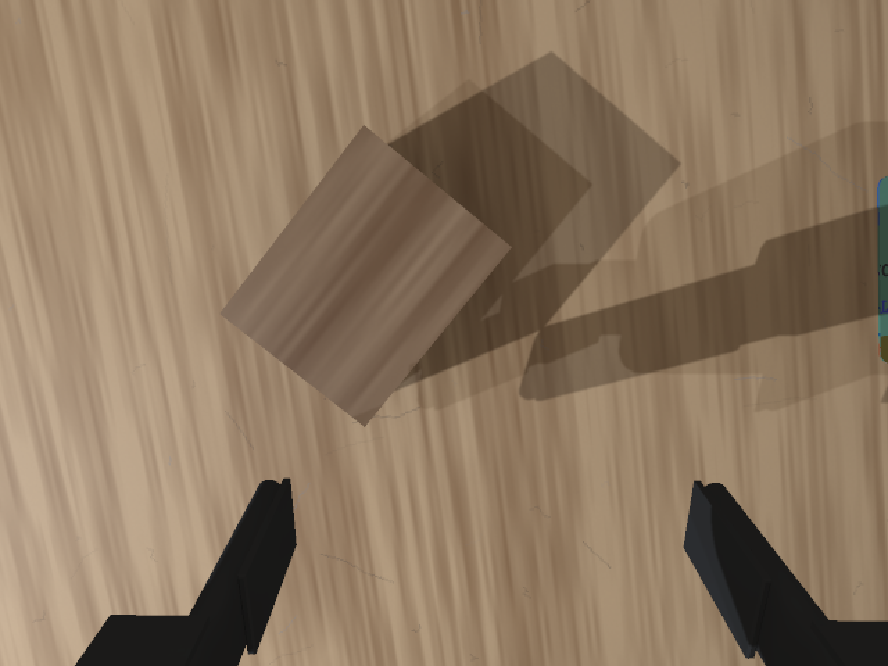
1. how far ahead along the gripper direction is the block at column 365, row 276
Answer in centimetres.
The block at column 365, row 276 is 2.2 cm ahead.
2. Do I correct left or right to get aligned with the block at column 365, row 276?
The block at column 365, row 276? left.
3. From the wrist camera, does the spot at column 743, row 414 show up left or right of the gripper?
Hmm, right.
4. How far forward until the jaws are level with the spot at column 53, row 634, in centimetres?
About 2.9 cm, forward only.
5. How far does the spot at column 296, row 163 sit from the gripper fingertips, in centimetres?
roughly 10.9 cm
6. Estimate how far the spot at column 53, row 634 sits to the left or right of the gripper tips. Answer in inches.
5.3 in to the left, more or less.
